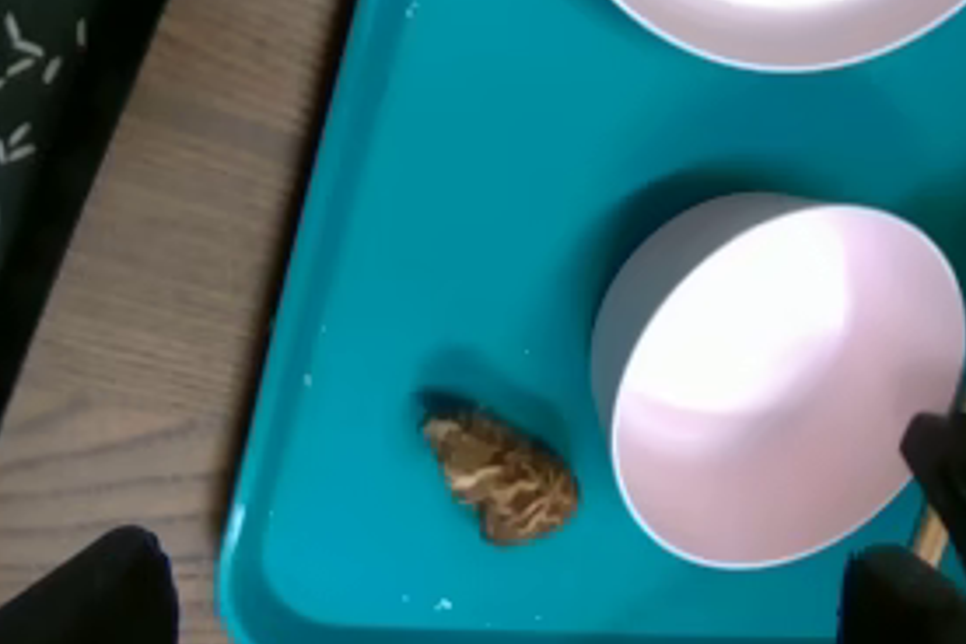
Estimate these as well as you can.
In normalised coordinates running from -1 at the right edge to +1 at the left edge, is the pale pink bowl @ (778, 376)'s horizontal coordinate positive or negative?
negative

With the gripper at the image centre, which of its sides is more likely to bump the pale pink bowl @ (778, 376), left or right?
right

